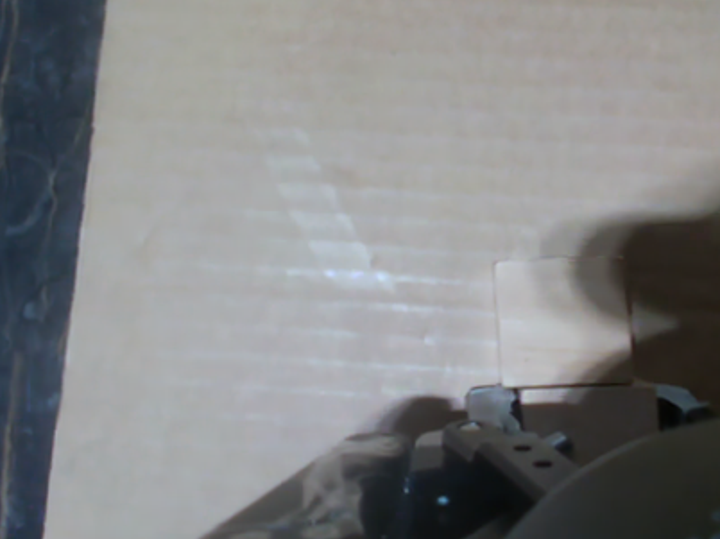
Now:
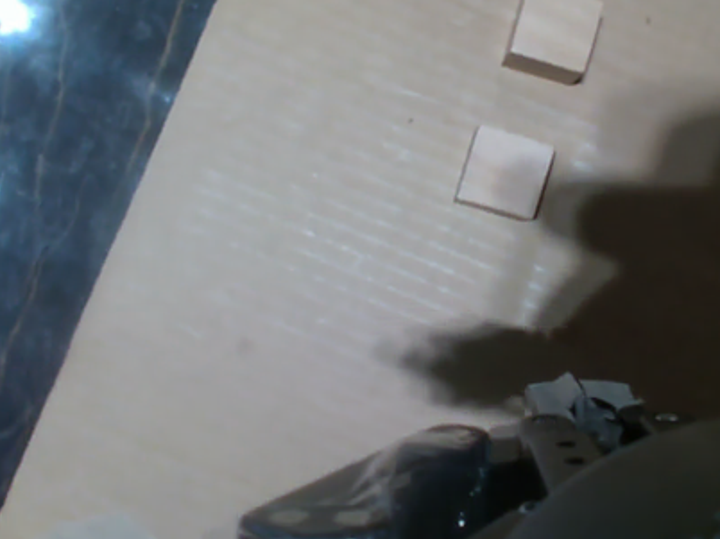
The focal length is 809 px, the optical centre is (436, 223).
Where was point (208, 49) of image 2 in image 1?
[60, 495]
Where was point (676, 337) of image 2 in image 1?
out of view
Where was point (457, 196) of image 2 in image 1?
out of view
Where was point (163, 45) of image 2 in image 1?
out of view
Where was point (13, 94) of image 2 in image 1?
out of view
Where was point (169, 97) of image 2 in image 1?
out of view
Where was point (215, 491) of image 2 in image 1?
out of view
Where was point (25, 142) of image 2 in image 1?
out of view
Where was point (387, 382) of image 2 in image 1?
out of view
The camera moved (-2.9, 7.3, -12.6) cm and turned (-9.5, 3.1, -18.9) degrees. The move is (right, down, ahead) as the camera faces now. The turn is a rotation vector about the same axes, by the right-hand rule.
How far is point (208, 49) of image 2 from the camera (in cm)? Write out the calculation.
Same point in image 1: (60, 495)
Lens distortion: small
With the camera's turn undone = (60, 495) rotated by (9.5, -3.1, 18.9) degrees = (-29, 219)
Shift in x = -29 - 208 = -237 px
Pixels from centre = -29 - 436 = -465 px
Depth = (focal length * move right - pixels from centre * move ahead) / shift = (809 * (-2.9) - (-465) * (-12.6)) / (-237) = (-2346.1 - 5859) / (-237) = -8205.1 / (-237) = 34.6 cm
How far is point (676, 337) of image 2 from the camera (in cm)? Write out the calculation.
Same point in image 1: out of view, so can't triangulate
Depth by eye ≈ 35.2 cm
